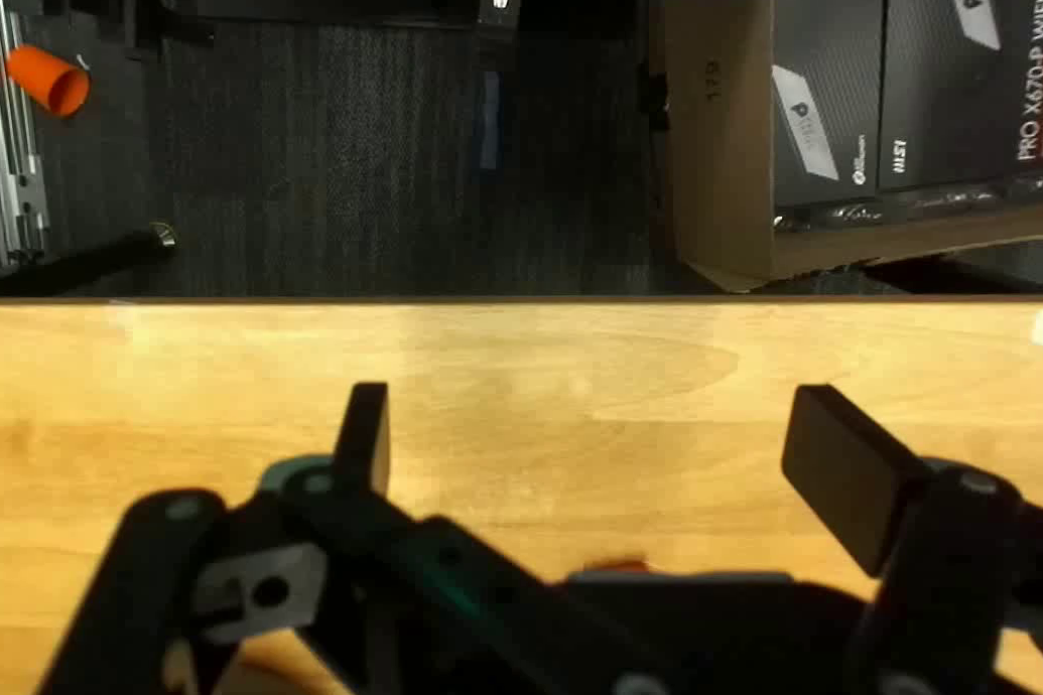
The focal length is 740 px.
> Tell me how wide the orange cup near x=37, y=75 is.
7.0 centimeters
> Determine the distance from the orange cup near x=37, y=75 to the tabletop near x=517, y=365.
95.2 centimeters
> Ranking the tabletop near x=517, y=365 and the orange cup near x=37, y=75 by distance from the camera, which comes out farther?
the orange cup
